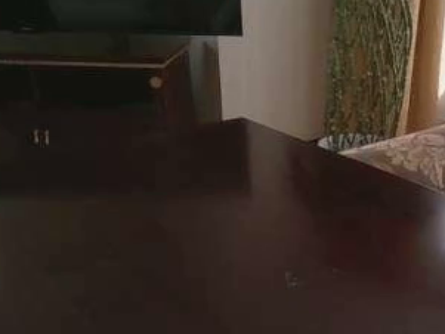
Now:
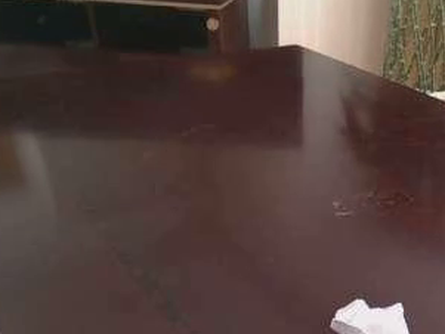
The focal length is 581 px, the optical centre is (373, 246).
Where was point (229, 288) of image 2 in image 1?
out of view
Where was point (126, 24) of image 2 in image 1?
[69, 85]
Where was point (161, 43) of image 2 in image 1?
[105, 102]
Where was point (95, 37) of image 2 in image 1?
[37, 99]
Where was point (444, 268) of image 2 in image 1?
[383, 324]
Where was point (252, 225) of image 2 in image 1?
[221, 298]
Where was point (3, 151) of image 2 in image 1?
out of view
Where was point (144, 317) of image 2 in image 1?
out of view
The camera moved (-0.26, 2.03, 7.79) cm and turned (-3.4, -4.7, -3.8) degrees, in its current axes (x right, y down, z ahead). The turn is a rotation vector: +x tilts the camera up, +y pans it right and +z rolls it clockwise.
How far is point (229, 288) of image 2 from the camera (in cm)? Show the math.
Same point in image 1: out of view, so can't triangulate
Estimated depth ≈ 30.6 cm
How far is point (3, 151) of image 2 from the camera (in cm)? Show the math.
Same point in image 1: out of view, so can't triangulate
Estimated depth ≈ 43.0 cm
